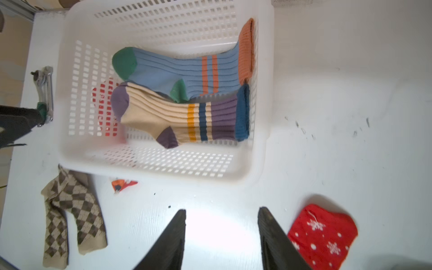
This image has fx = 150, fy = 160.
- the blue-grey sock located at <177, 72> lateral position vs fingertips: 8 centimetres left
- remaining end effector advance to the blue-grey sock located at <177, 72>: 25 centimetres
